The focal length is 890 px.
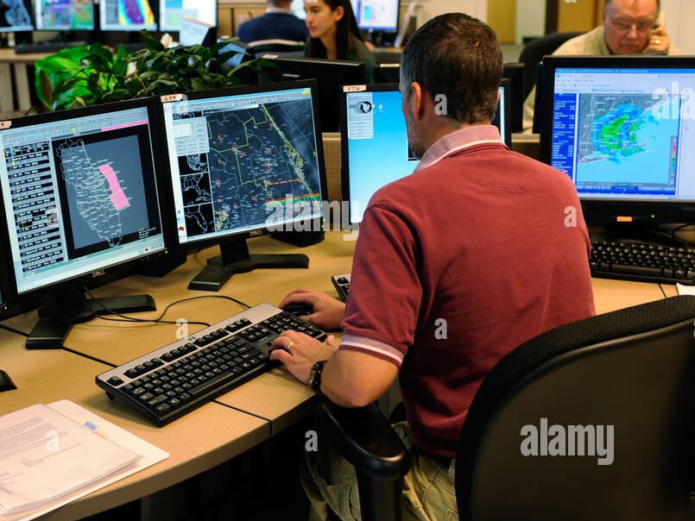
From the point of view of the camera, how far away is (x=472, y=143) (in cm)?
151

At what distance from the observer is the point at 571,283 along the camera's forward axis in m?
1.51

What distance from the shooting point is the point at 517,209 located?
146cm

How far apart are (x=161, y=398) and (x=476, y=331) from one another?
0.56m

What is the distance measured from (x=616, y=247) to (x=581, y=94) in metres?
0.41

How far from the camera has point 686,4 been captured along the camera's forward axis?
6067 millimetres

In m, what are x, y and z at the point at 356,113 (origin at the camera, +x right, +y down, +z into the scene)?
(0.02, -0.37, 2.25)

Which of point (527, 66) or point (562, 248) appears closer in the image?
point (562, 248)

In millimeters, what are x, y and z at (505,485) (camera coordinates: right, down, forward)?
(214, 305, 1214)

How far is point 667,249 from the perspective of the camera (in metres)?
2.24

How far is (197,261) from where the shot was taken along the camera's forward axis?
2.31 metres

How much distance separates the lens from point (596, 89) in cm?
230

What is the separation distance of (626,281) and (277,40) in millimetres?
3257

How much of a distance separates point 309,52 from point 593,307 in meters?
3.04

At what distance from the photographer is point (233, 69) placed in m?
2.58

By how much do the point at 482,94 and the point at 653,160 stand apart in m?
0.96

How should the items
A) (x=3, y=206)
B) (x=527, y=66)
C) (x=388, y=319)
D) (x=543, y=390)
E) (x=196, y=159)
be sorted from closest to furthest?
(x=543, y=390) < (x=388, y=319) < (x=3, y=206) < (x=196, y=159) < (x=527, y=66)

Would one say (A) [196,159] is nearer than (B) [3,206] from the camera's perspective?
No

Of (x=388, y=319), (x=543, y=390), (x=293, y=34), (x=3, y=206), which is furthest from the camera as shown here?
(x=293, y=34)

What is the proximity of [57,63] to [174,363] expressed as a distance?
3.78 ft

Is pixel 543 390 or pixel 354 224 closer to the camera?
pixel 543 390

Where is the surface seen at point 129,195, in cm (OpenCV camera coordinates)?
(-48, -14, 193)

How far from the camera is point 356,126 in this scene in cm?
227
